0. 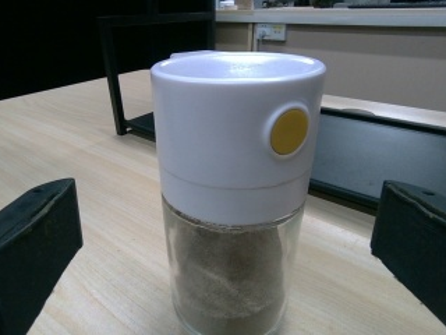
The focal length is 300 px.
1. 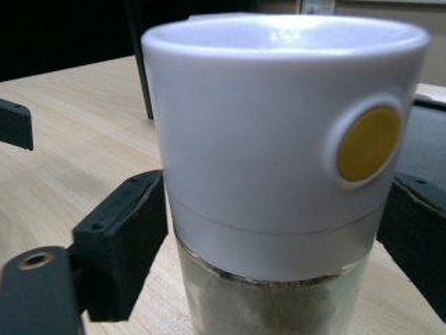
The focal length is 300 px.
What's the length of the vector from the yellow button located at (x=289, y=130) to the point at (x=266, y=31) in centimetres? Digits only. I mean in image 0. 173.8
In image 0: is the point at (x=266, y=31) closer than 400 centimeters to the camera Yes.
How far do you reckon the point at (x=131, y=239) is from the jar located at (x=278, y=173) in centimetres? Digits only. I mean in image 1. 4.1
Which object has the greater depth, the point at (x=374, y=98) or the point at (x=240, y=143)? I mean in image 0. point at (x=374, y=98)
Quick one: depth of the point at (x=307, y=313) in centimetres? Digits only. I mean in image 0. 17.6
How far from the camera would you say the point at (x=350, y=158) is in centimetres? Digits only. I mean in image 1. 5.3
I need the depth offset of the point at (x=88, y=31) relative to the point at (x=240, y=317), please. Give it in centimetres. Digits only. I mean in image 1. 130.1
